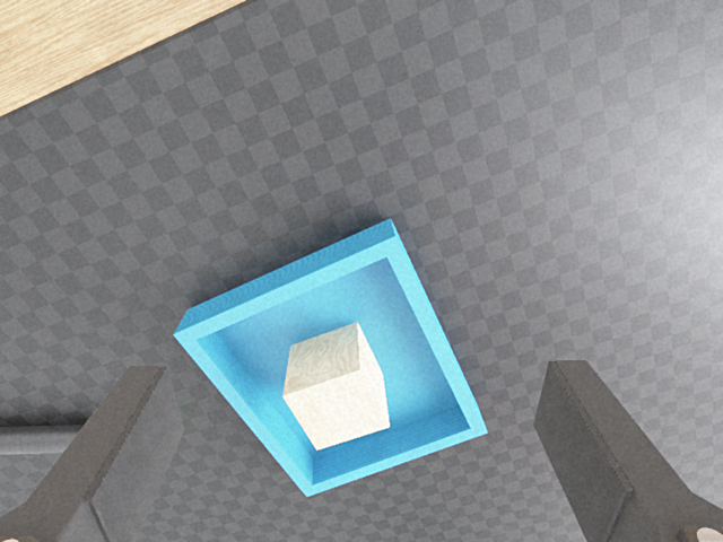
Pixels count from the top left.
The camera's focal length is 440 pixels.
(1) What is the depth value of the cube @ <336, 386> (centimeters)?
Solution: 19.8 centimeters
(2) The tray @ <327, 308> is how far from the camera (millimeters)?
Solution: 223 millimeters
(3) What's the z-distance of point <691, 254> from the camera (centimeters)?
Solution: 22.2 centimeters
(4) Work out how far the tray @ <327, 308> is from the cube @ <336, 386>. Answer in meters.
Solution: 0.042 meters
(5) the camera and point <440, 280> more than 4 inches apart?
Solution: yes
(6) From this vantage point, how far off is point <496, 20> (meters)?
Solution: 0.171 meters
